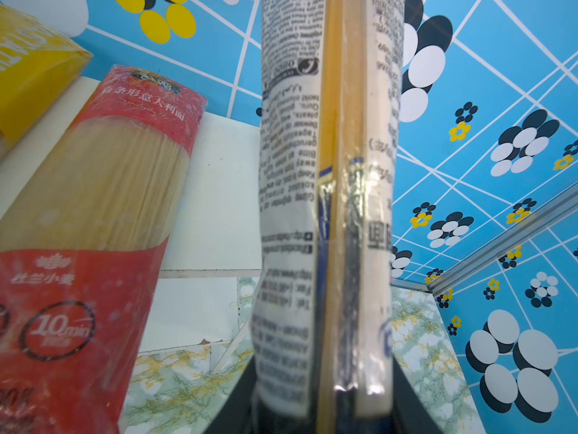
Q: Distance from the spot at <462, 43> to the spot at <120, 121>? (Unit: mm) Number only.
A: 425
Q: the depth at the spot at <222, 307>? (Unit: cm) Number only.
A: 35.3
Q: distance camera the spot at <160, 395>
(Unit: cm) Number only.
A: 41.4
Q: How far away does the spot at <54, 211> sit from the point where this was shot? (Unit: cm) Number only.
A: 14.2
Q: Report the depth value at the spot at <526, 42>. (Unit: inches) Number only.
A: 11.7
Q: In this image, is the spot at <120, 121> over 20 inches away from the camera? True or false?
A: False
